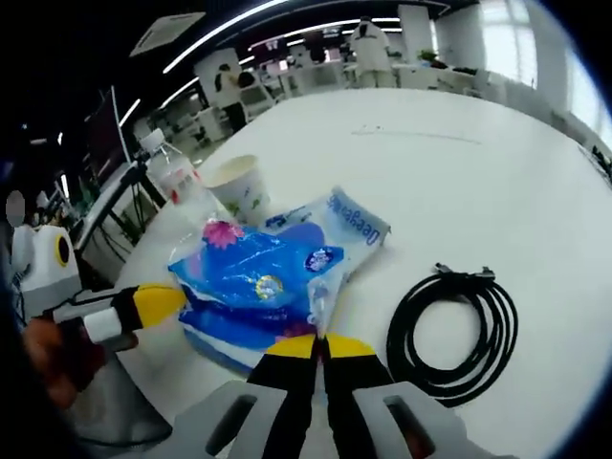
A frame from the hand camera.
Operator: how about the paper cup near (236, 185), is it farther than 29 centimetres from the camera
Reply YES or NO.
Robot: NO
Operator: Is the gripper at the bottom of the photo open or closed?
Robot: The gripper is closed, with its yellow tips close together.
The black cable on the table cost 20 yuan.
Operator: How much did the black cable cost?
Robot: 20 yuan
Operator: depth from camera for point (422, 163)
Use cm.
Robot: Along the camera's viewing axis, point (422, 163) is 28.1 centimetres out.
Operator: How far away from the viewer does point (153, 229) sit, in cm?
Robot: Looking through the camera, point (153, 229) is about 36.5 centimetres away.
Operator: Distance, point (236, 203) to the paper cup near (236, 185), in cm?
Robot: Going straight from point (236, 203) to the paper cup near (236, 185) covers 2.5 centimetres.
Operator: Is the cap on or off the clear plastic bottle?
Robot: The cap is on the bottle.
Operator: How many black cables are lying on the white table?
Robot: One cable
